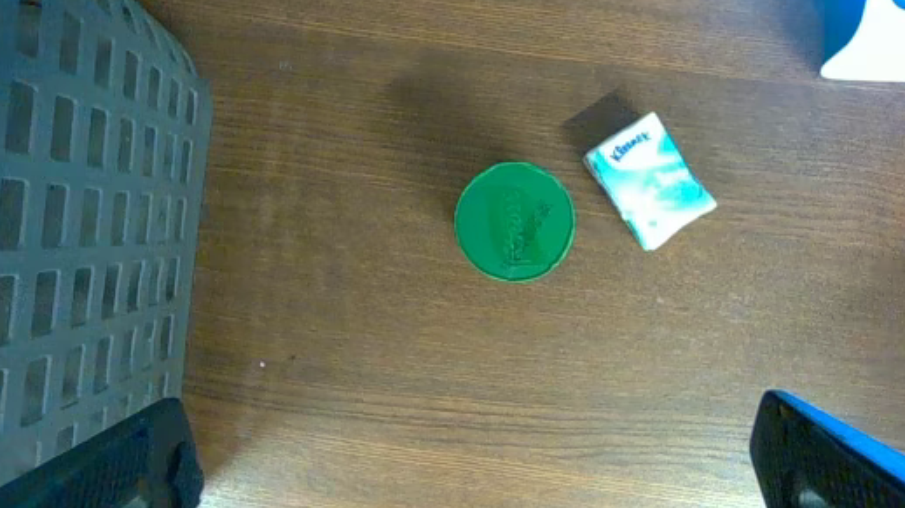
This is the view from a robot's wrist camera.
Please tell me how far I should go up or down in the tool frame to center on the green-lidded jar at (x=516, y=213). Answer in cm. 5.8 cm down
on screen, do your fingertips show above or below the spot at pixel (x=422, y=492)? above
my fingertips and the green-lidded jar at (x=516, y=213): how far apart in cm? 22.0 cm
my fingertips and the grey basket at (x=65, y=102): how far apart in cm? 24.4 cm
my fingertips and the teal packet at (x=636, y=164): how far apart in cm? 29.4 cm
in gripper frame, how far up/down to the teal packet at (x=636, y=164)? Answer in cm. 5.1 cm down
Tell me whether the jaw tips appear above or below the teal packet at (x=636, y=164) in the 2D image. below
